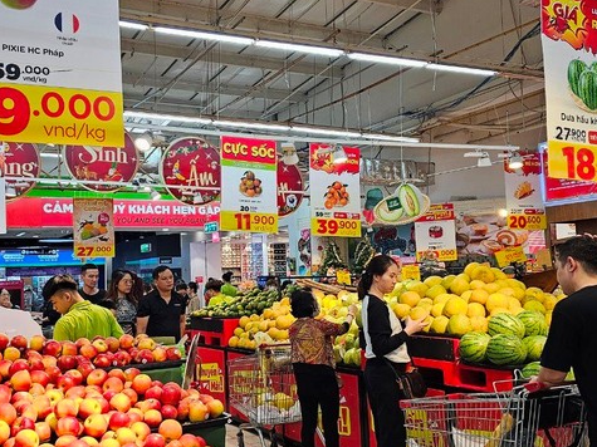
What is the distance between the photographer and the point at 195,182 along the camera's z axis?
31.7 ft

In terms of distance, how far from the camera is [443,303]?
5101mm

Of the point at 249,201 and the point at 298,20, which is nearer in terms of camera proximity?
the point at 249,201

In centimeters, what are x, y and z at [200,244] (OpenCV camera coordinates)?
(-342, 72, 2160)

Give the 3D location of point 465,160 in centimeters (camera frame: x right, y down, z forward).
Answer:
(445, -169, 1755)

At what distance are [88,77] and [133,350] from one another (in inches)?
60.9

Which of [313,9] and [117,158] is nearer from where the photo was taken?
[117,158]

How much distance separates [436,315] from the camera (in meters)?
5.02

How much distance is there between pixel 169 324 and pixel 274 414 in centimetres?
171

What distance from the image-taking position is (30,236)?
2137 centimetres

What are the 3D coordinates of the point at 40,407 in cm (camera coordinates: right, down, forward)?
(-98, 70, 227)

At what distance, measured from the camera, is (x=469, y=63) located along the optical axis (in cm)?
982

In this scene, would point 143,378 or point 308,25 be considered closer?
point 143,378

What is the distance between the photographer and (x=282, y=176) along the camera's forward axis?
440 inches

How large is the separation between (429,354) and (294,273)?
47.9 ft

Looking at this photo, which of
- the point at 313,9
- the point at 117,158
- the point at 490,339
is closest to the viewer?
the point at 490,339

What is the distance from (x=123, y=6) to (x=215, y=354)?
659 cm

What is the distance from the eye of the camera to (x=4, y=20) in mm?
3215

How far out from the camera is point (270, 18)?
41.9 ft

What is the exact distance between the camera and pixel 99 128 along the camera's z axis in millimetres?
3467

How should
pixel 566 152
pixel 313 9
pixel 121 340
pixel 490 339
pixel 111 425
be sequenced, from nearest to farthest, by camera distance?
pixel 111 425 < pixel 121 340 < pixel 490 339 < pixel 566 152 < pixel 313 9

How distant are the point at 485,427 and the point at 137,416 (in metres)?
1.98

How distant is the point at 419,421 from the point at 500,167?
550 inches
